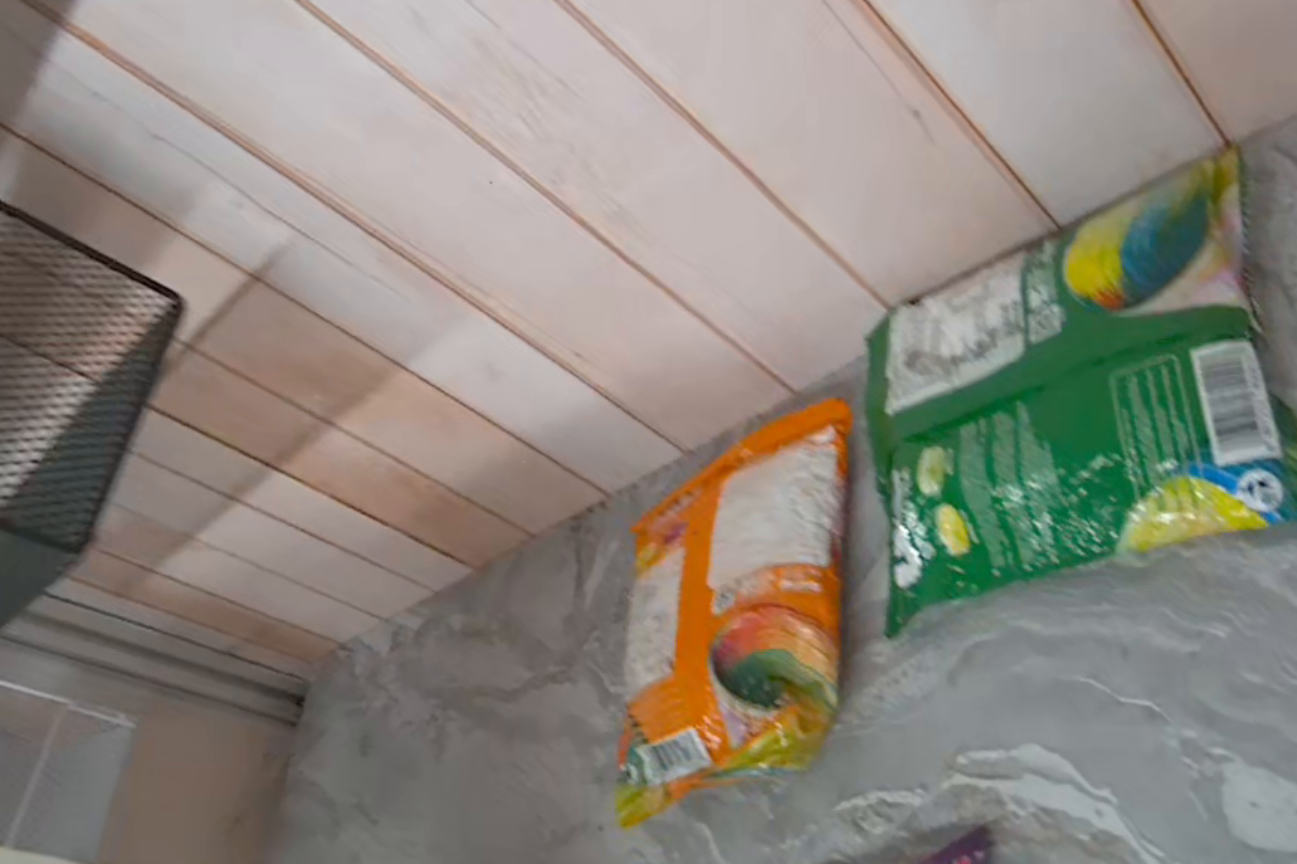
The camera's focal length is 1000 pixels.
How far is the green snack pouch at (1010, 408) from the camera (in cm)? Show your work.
True span: about 14.6 cm
Edge pixels: (872, 448), (1257, 337)
Span in pixels = sqrt((1257 - 872)^2 + (448 - 337)^2) = 401 px
Distance = focal length * true span / span in pixels = 1000 * 14.6 / 401 = 36.4 cm
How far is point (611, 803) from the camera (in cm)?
49.9
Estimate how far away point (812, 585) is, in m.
0.413
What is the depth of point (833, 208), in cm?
42.3
